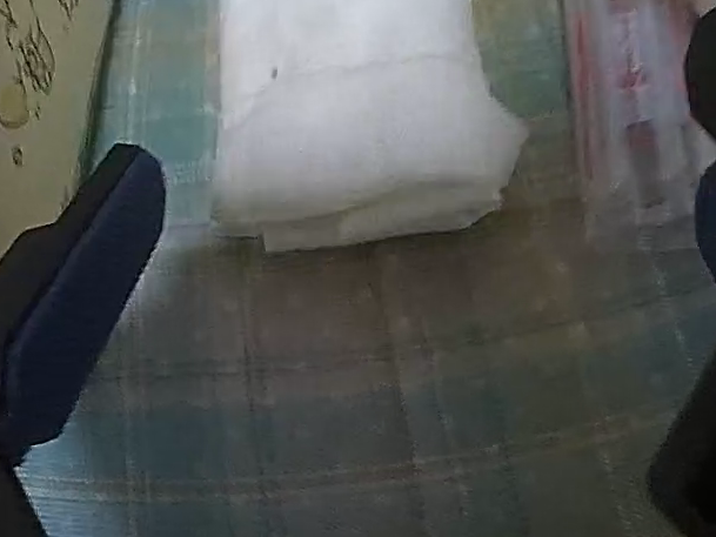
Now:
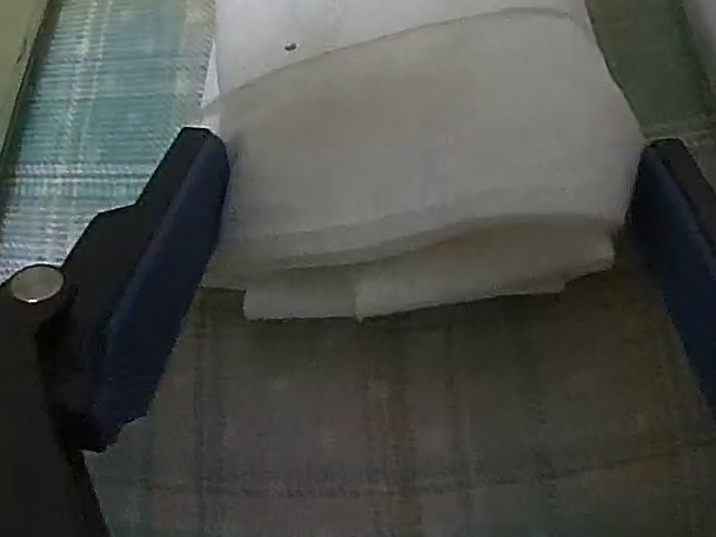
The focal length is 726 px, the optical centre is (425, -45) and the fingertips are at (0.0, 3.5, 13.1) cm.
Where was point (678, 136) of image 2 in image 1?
[549, 124]
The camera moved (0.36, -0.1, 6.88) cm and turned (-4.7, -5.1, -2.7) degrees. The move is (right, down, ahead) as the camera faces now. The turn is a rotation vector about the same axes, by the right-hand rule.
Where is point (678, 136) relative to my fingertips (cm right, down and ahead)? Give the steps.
Match in image 1: (549, 124)
Lens distortion: too large to triangulate
Depth ≈ 12.8 cm
Right of the camera ≈ 4.8 cm
Down from the camera ≈ 3.4 cm
From the fingertips = (right, down, depth) - fingertips = (4.8, 3.4, 12.8) - (0.0, 3.5, 13.1) = (4.8, -0.1, -0.3) cm
Would closing now pinch that exact spot? maybe
